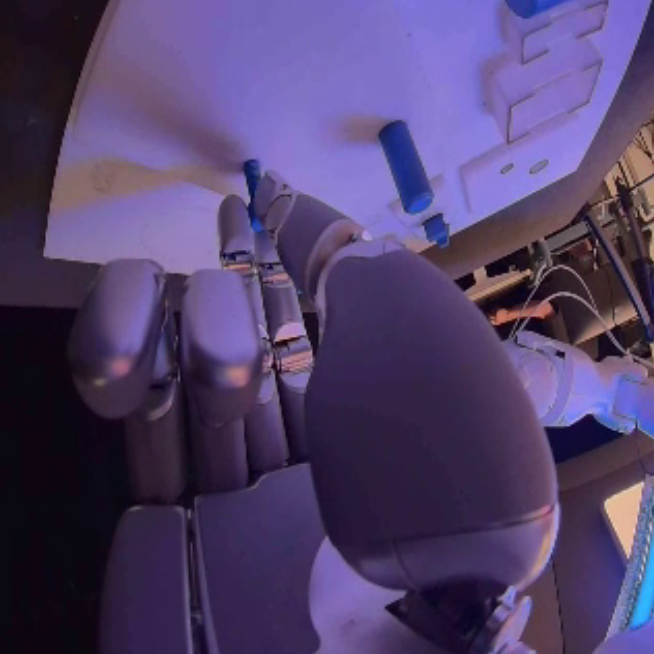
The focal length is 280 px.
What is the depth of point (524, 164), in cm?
21.8
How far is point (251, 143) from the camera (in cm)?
12.8
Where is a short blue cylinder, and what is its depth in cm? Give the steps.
Pixel: (410, 179)
Endpoints: (391, 125), (421, 211)
Size in the image = √((421 - 391)² + (211 - 125)²) = 91 px
Real size ≈ 4.1 cm
Depth = focal length × real size / size in the image = 280 × 4.1 / 91 = 12.6 cm
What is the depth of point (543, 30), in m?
0.088
